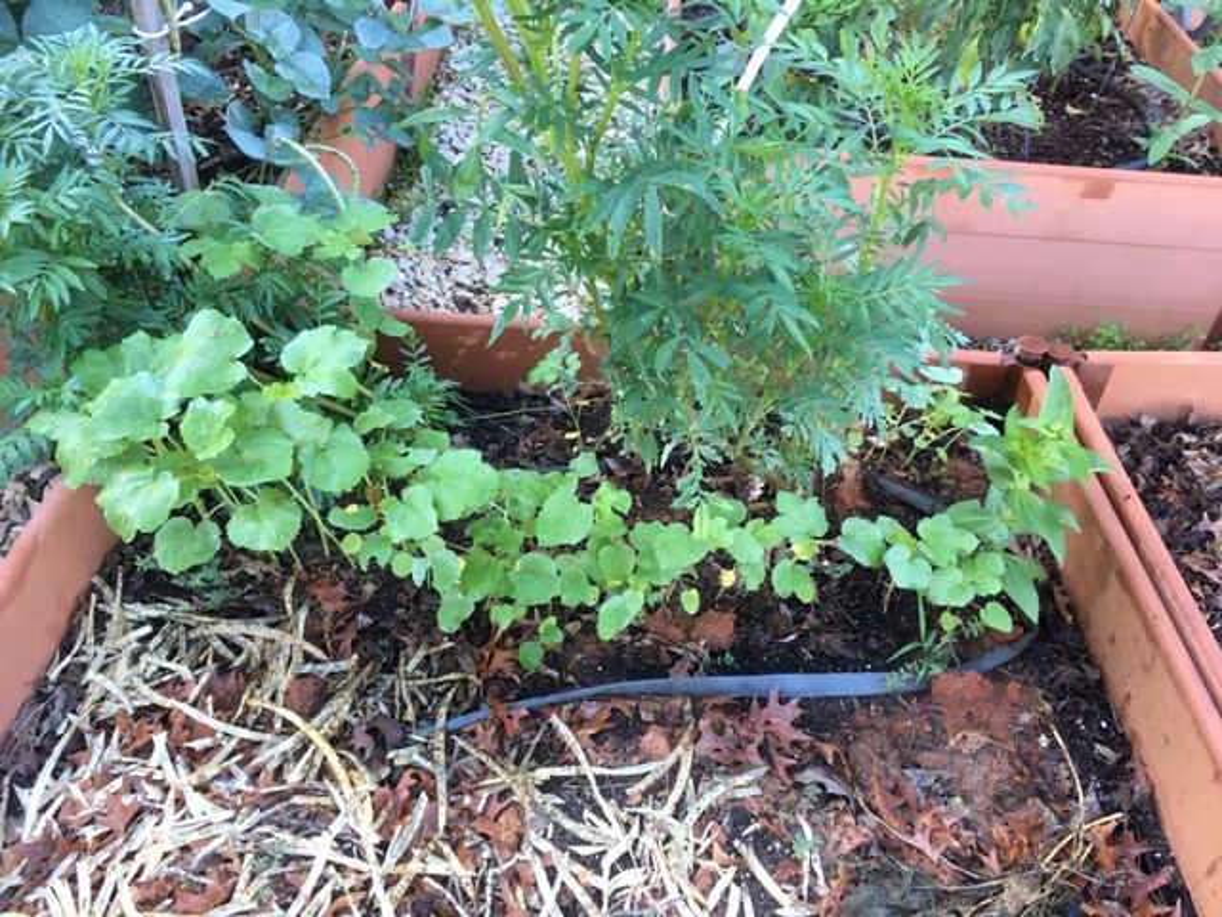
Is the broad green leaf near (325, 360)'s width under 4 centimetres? No
